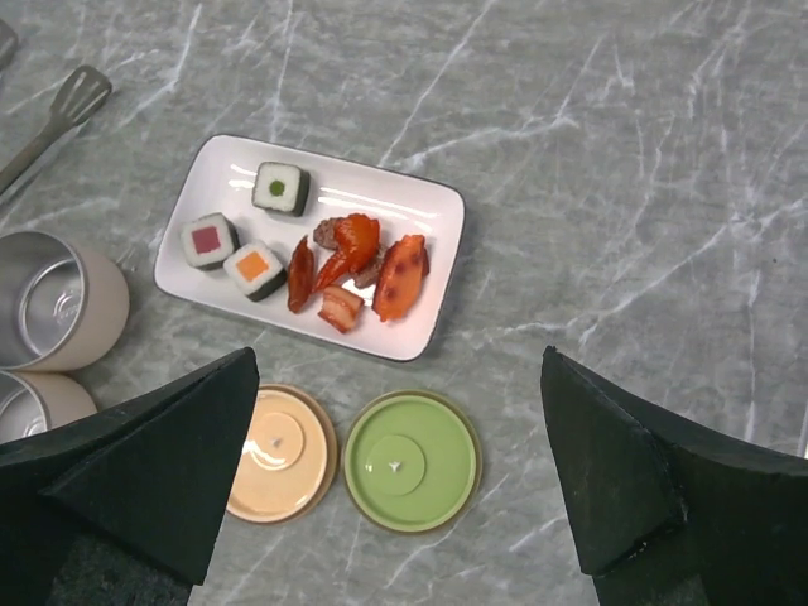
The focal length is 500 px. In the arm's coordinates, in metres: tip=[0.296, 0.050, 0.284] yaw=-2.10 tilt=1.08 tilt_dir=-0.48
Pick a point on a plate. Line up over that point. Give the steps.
Plate: pixel (408, 205)
Going straight down, the gripper lands at: (441, 388)
Gap right in the picture ≈ -0.027 m
Gap up in the picture ≈ 0.156 m
Picture right, in the arm's axes = (cos(yaw), sin(yaw)) = (cos(-2.10), sin(-2.10)) = (-0.505, -0.863)
Picture up, in the arm's axes = (-sin(yaw), cos(yaw)) = (0.863, -0.505)
Move = gap right × picture right + gap up × picture up = -0.027 × (-0.505, -0.863) + 0.156 × (0.863, -0.505) = (0.148, -0.055) m
Target = tip + move = (0.296, 0.050) + (0.148, -0.055) = (0.444, -0.005) m
Distance to move = √(0.148² + (-0.055)²) = 0.158 m
Lined up before moving (within 0.02 m)? 0.158 ≥ 0.02, so no
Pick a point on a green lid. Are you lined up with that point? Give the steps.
Green lid: pixel (413, 466)
Going straight down, the gripper lands at: (441, 388)
Gap right in the picture ≈ -0.023 m
Gap up in the picture ≈ -0.062 m
Picture right, in the arm's axes = (cos(yaw), sin(yaw)) = (cos(-2.10), sin(-2.10)) = (-0.505, -0.863)
Picture up, in the arm's axes = (-sin(yaw), cos(yaw)) = (0.863, -0.505)
Move = gap right × picture right + gap up × picture up = -0.023 × (-0.505, -0.863) + (-0.062) × (0.863, -0.505) = (-0.042, 0.051) m
Target = tip + move = (0.296, 0.050) + (-0.042, 0.051) = (0.254, 0.101) m
Distance to move = √((-0.042)² + 0.051²) = 0.066 m
Lined up (within 0.02 m)? 0.066 ≥ 0.02, so no
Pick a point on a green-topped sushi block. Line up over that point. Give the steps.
Green-topped sushi block: pixel (282, 183)
Going straight down, the gripper lands at: (441, 388)
Gap right in the picture ≈ -0.135 m
Gap up in the picture ≈ 0.173 m
Picture right, in the arm's axes = (cos(yaw), sin(yaw)) = (cos(-2.10), sin(-2.10)) = (-0.505, -0.863)
Picture up, in the arm's axes = (-sin(yaw), cos(yaw)) = (0.863, -0.505)
Move = gap right × picture right + gap up × picture up = -0.135 × (-0.505, -0.863) + 0.173 × (0.863, -0.505) = (0.217, 0.029) m
Target = tip + move = (0.296, 0.050) + (0.217, 0.029) = (0.513, 0.079) m
Distance to move = √(0.217² + 0.029²) = 0.219 m
Lined up before moving (within 0.02 m)? 0.219 ≥ 0.02, so no
